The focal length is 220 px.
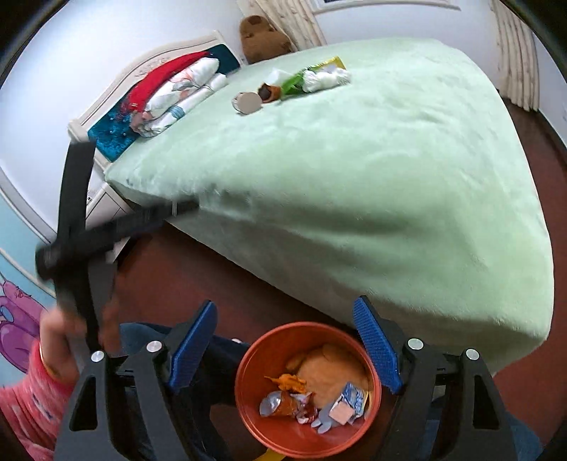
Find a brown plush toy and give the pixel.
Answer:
(262, 37)

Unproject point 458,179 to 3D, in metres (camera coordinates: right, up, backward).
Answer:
(0.133, 0.052, -0.122)

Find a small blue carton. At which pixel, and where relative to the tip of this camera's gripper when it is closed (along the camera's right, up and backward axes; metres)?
[349,403], offset (0.115, -0.246, -0.181)

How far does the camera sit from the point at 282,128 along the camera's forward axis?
245mm

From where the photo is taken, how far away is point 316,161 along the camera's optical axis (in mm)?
180

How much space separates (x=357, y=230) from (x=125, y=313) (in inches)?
57.10

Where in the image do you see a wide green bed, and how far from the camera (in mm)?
(354, 170), 159 mm

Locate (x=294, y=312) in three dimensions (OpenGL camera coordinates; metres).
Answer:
(0.030, -0.216, -0.699)

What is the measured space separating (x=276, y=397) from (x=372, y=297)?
0.914 ft

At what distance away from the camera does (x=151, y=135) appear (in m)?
1.120

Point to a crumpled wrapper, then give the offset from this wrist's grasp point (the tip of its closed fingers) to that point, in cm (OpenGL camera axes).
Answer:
(280,404), offset (-1.0, -24.0, -18.2)

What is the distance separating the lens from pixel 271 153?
0.216m

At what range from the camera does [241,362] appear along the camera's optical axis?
337mm

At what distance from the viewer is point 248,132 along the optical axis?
0.936 feet

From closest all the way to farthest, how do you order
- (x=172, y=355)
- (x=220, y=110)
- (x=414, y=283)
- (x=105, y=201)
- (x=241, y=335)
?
1. (x=172, y=355)
2. (x=414, y=283)
3. (x=220, y=110)
4. (x=241, y=335)
5. (x=105, y=201)

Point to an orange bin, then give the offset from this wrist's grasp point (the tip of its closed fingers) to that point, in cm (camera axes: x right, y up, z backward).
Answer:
(264,358), offset (-4.1, -17.6, -24.8)

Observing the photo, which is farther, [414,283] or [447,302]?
[414,283]

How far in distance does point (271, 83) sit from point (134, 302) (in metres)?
1.344

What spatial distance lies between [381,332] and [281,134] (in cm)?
23.3

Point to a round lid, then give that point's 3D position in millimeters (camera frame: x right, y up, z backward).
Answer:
[248, 102], at (-69, 271, -340)

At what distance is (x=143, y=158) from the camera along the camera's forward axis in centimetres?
65.3

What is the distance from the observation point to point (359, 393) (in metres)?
0.335

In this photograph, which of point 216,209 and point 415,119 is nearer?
point 415,119
